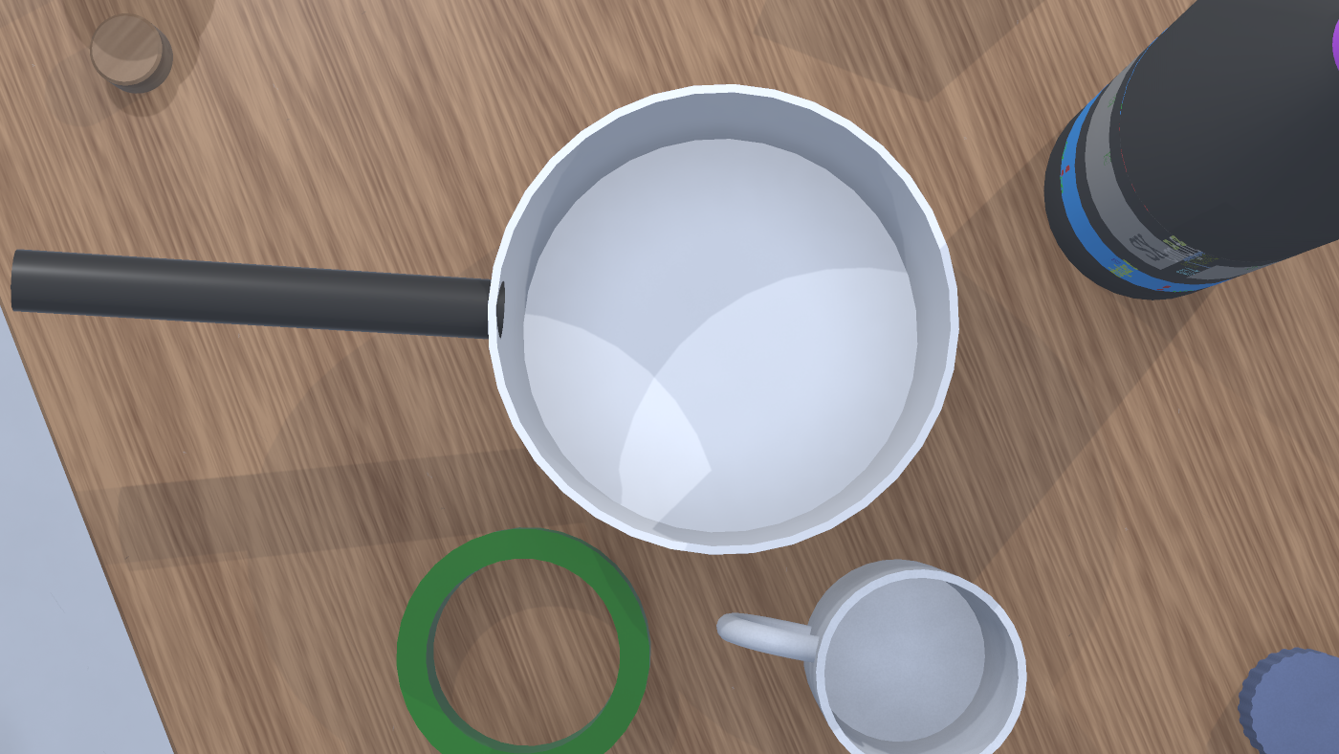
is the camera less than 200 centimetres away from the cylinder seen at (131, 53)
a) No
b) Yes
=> b
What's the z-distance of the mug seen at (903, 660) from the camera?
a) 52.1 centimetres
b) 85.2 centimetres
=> b
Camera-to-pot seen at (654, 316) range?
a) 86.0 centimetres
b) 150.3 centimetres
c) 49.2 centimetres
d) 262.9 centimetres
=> a
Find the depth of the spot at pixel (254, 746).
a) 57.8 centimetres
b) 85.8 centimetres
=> b
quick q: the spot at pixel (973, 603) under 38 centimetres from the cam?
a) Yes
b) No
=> b
